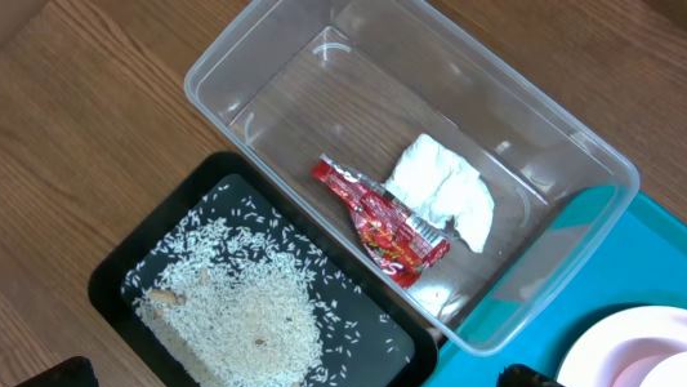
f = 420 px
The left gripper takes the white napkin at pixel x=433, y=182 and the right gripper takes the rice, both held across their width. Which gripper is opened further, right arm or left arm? right arm
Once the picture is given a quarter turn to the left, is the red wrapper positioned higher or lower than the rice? higher
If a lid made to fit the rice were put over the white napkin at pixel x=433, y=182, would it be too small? no
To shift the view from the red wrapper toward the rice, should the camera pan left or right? left
